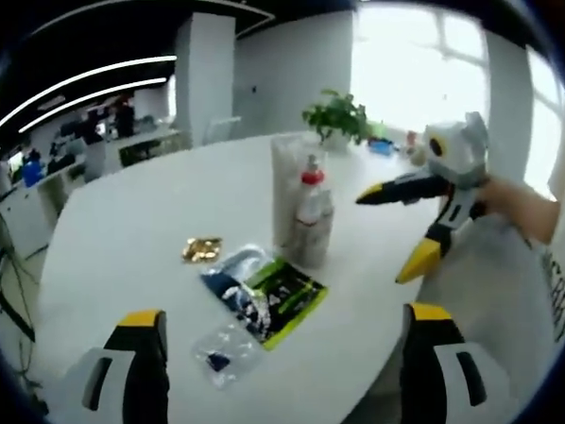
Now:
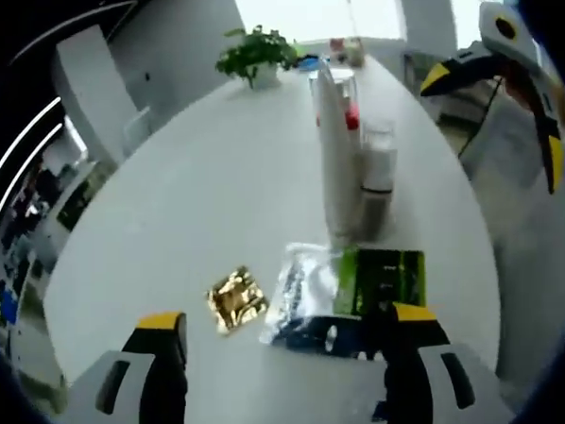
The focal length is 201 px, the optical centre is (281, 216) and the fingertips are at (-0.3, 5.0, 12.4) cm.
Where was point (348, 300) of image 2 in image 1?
[255, 282]
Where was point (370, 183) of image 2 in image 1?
[301, 216]
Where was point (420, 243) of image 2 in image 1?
[332, 284]
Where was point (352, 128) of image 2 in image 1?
[306, 183]
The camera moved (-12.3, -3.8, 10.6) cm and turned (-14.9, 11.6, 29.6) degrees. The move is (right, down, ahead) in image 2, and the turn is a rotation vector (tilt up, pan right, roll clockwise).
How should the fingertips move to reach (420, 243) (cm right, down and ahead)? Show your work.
Match in image 1: (332, 284)
Lens distortion: too large to triangulate
Estimated depth ≈ 19.2 cm
Right of the camera ≈ 16.2 cm
Down from the camera ≈ 3.1 cm
From the fingertips = (right, down, depth) − fingertips = (16.2, 3.1, 19.2) − (-0.3, 5.0, 12.4) = (16.5, -1.9, 6.8) cm
Between the fingers? no
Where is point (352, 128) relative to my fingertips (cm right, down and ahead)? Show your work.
Match in image 1: (306, 183)
Lens distortion: too large to triangulate
Estimated depth ≈ 15.1 cm
Right of the camera ≈ 6.0 cm
Down from the camera ≈ -7.4 cm
From the fingertips = (right, down, depth) − fingertips = (6.0, -7.4, 15.1) − (-0.3, 5.0, 12.4) = (6.3, -12.4, 2.7) cm
Between the fingers? no
